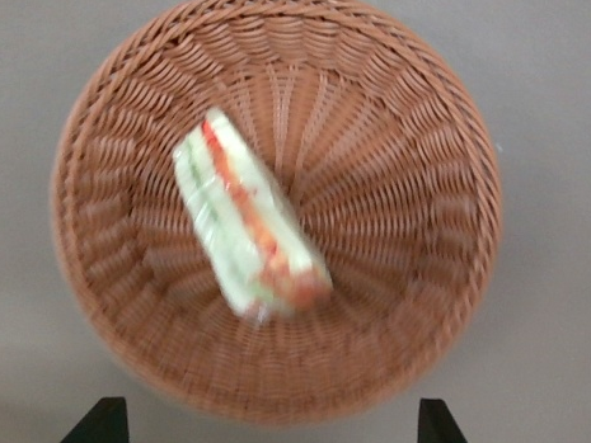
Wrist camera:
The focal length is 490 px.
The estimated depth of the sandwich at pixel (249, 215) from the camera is 27.6 cm.
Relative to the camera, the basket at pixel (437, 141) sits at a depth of 32.7 cm.
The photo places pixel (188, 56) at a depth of 31.7 cm.
